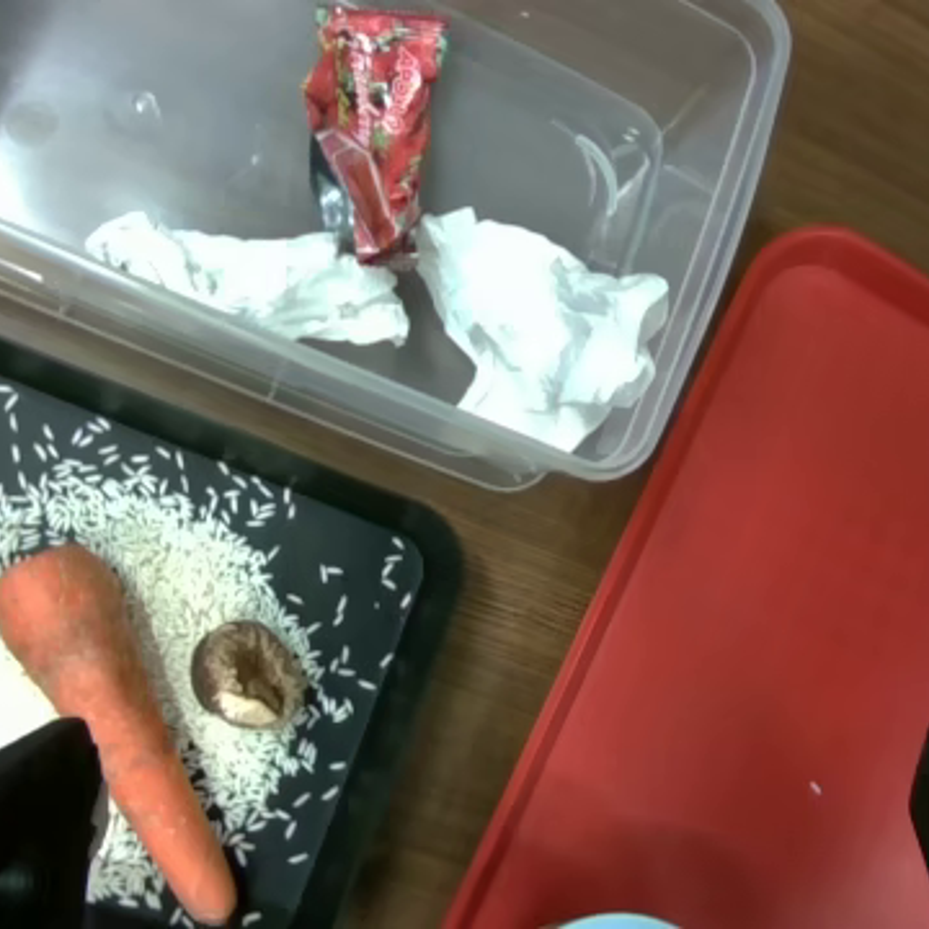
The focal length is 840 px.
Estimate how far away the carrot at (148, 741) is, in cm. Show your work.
Actual span ≈ 12.3 cm
Opposite edges: (27, 560), (221, 849)
Apparent span = sqrt((221 - 27)^2 + (849 - 560)^2) = 348 px
Depth = focal length * actual span / apparent span = 840 * 12.3 / 348 = 29.7 cm
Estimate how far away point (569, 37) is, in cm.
35.5
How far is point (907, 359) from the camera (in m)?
0.41
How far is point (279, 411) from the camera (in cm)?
33.6
